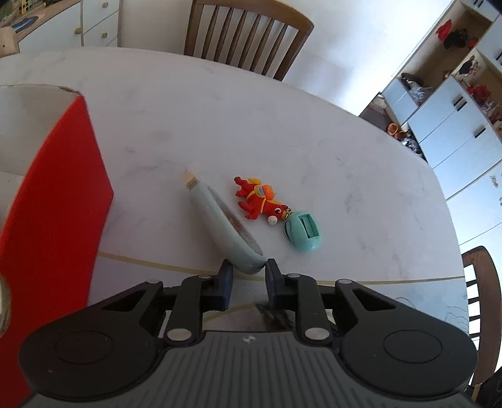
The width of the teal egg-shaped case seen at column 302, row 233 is 3 cm.
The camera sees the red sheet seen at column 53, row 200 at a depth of 8 cm.
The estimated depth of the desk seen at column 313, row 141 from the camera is 30 cm.
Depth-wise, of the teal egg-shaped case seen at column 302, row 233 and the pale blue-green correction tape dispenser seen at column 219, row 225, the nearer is the pale blue-green correction tape dispenser.
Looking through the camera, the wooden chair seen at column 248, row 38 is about 75 cm away.
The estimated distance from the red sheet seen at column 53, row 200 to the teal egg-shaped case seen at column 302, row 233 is 18 cm.
